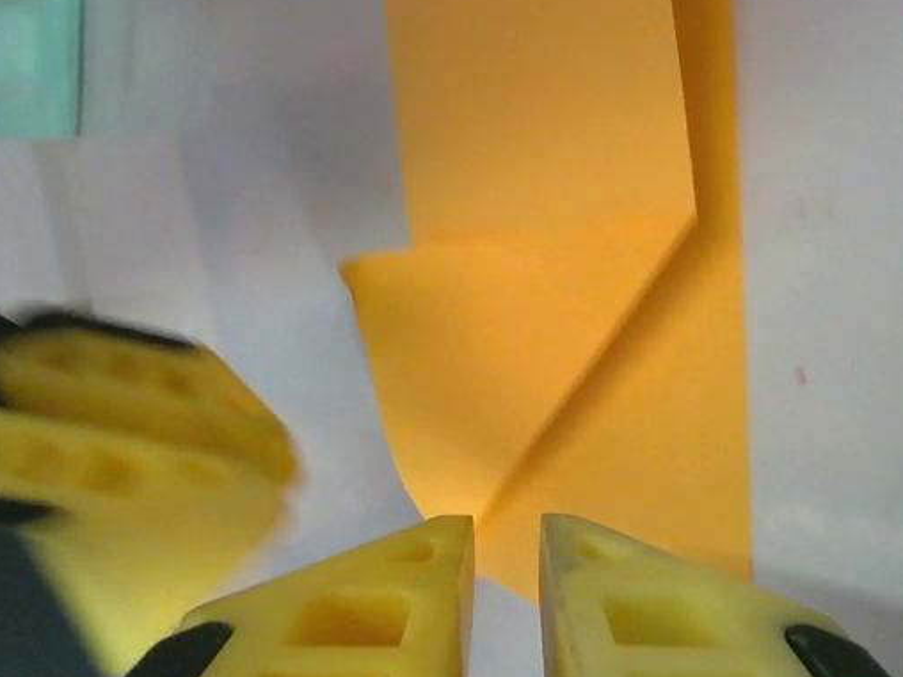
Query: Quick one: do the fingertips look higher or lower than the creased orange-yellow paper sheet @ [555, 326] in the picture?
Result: lower
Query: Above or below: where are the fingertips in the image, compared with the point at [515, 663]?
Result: above
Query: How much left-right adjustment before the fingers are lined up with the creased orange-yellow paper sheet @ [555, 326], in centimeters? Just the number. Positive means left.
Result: -1.1
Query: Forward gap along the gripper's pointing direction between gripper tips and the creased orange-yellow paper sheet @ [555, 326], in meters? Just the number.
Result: 0.068
